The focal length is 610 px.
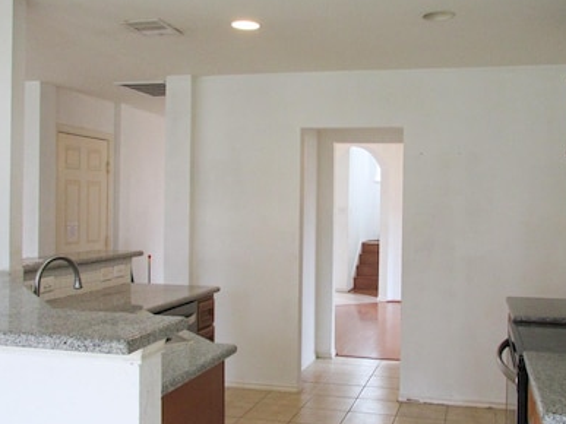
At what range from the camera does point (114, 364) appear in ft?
4.59

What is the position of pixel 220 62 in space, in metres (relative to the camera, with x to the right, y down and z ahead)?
(-0.44, -1.06, 4.35)

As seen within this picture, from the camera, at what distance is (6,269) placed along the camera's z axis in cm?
278

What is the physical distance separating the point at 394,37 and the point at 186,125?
1986 mm

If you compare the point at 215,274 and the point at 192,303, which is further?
the point at 215,274

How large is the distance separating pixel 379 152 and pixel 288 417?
236 inches

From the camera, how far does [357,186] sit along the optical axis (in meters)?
11.8

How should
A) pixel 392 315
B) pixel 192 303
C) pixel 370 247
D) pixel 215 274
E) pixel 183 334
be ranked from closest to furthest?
pixel 183 334
pixel 192 303
pixel 215 274
pixel 392 315
pixel 370 247

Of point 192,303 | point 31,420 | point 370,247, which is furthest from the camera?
point 370,247

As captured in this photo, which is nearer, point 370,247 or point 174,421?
point 174,421

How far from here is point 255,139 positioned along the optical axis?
15.8ft

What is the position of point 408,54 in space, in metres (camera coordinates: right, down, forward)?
(0.83, -1.04, 3.96)

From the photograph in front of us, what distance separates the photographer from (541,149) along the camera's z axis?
13.7 ft

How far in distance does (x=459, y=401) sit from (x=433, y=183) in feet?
5.22

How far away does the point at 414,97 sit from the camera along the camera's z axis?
4.42 m

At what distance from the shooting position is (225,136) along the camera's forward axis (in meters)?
4.87

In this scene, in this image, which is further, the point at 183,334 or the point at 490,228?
the point at 490,228

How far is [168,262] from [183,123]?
112 cm

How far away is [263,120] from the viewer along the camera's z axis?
4.78 metres

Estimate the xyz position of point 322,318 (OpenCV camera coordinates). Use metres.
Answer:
(0.38, 1.00, 5.79)

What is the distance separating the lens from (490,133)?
4.27 meters

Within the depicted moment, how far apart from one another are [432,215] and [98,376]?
11.0ft

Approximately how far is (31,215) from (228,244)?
176 cm
